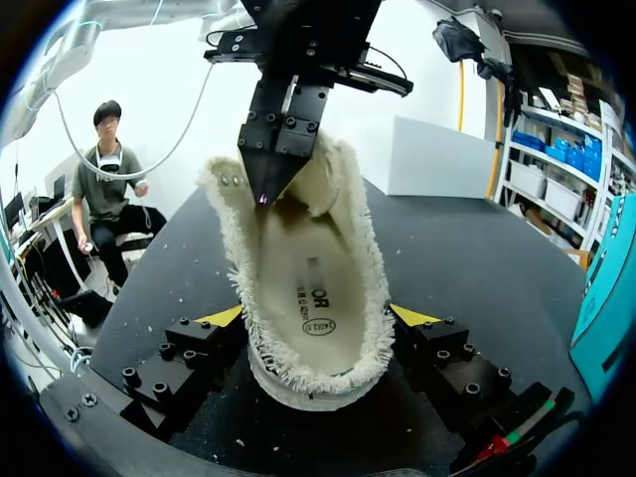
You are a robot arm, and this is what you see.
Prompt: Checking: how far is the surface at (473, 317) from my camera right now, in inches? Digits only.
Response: 4.8

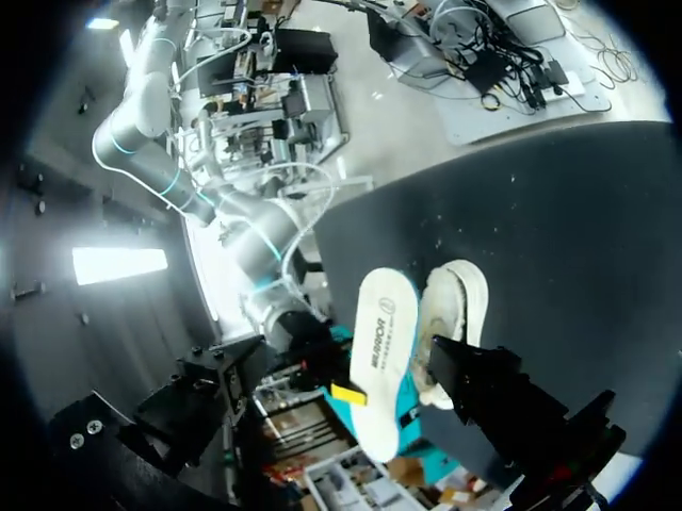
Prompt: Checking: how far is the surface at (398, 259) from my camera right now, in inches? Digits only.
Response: 16.1

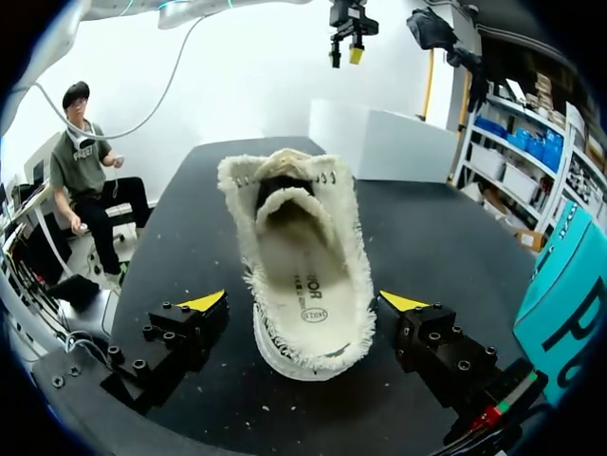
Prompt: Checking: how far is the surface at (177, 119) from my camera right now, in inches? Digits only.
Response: 42.8

